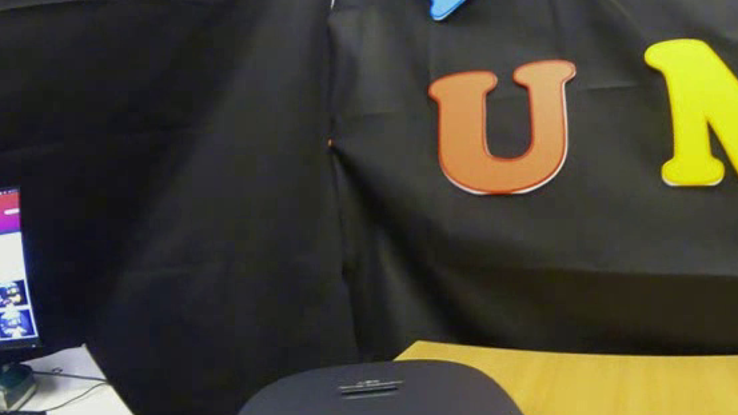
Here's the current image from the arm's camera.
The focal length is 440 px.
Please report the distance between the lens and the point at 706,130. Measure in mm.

490 millimeters from the camera.

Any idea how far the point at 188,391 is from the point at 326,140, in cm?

approx 74.4 centimeters

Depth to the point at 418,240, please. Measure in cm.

Looks like 85.0 centimeters.

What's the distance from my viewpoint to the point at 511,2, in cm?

I'd estimate 71.7 centimeters.

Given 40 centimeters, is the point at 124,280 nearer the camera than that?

No

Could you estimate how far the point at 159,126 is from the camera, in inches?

32.4 inches.

